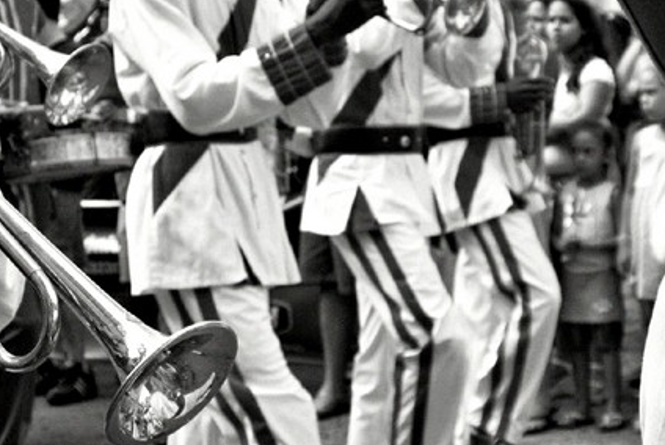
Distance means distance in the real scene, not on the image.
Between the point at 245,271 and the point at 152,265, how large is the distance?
0.28 meters

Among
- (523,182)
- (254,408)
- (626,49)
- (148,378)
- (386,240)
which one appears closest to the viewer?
(148,378)

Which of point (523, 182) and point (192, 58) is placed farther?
point (523, 182)

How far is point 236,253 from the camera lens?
18.2 feet

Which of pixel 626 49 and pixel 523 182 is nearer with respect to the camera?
pixel 523 182

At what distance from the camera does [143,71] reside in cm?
574

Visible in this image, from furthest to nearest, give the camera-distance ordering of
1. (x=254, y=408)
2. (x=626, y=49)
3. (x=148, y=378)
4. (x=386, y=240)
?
(x=626, y=49) > (x=386, y=240) > (x=254, y=408) > (x=148, y=378)

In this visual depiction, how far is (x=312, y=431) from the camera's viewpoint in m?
5.34

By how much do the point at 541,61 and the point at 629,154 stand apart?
1039 mm

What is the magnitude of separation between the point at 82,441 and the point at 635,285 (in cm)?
295

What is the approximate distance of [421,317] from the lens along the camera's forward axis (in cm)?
682

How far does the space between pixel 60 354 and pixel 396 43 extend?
326 cm

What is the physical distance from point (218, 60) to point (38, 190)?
2.59 m

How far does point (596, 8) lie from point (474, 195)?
115 inches

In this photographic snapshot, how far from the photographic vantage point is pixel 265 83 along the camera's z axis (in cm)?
546

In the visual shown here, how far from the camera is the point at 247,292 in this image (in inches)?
220

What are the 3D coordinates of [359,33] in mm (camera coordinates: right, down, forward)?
(104, -730, 7013)

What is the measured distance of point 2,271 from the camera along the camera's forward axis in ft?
10.9

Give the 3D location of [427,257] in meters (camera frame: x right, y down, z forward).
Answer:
(0.37, 0.14, 7.03)

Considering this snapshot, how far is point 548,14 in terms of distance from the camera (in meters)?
10.2

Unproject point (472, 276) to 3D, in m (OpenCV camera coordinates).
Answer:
(0.63, 0.25, 8.19)

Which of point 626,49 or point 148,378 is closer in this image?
point 148,378

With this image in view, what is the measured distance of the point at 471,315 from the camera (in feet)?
26.7
